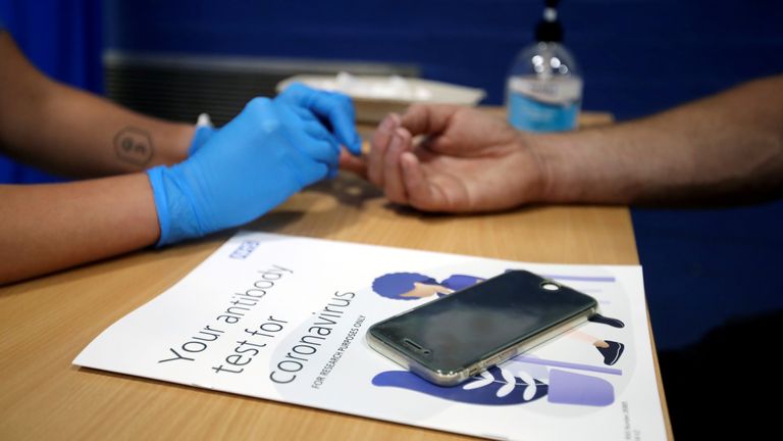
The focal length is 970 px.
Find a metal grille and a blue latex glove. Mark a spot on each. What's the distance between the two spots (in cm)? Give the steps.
Metal grille: at (213, 83), depth ~ 166.9 cm
Blue latex glove: at (243, 169), depth ~ 72.1 cm
Offset in the image plane ~ 27.7 cm
Depth offset = 166.9 - 72.1 = 94.8 cm
Total distance = sqrt(offset in the image plane**2 + depth offset**2) = sqrt(27.7**2 + 94.8**2) = 98.8 cm
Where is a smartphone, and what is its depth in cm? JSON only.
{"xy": [479, 326], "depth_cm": 57.7}
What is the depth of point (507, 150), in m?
0.826
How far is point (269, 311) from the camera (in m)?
0.612
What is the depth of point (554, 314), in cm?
59.9
